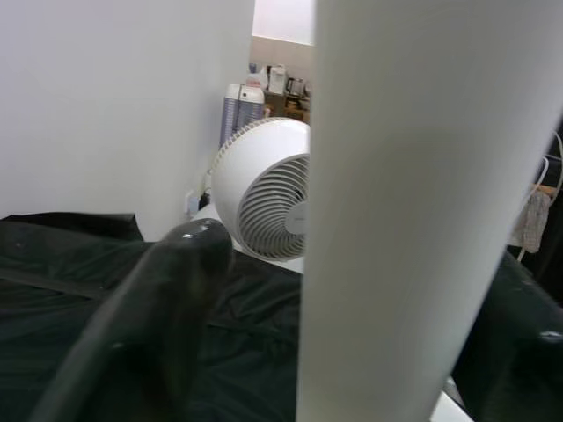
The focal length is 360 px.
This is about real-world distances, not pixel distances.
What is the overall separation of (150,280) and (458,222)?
5.5 centimetres

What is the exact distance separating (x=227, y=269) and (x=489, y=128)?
68 millimetres

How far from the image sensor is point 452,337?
6.3 centimetres

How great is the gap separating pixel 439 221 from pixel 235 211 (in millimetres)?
608

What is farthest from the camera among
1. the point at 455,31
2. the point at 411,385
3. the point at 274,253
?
the point at 274,253

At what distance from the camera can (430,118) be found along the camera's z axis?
50mm

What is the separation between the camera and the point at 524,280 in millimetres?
66

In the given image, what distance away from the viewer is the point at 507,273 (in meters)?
0.07

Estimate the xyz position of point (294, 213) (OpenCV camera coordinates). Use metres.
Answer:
(0.021, 0.007, 0.654)

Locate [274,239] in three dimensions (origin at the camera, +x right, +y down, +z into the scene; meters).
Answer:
(-0.017, 0.057, 0.667)

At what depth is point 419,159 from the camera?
0.172ft

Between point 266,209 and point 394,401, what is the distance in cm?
56.8

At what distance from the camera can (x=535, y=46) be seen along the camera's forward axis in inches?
1.78

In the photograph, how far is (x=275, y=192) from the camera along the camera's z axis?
62.6cm

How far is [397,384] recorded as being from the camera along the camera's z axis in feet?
0.22

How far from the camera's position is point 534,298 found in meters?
0.06

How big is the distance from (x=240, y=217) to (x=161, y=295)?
1.907ft

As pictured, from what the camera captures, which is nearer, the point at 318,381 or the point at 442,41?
the point at 442,41

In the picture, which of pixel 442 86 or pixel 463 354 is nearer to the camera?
pixel 442 86

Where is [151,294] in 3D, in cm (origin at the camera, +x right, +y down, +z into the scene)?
(-2.4, 1.6, 6.5)

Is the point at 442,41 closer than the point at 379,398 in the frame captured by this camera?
Yes

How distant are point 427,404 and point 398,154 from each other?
0.181 feet

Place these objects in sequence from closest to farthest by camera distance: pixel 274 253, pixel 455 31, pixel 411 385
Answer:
pixel 455 31 < pixel 411 385 < pixel 274 253
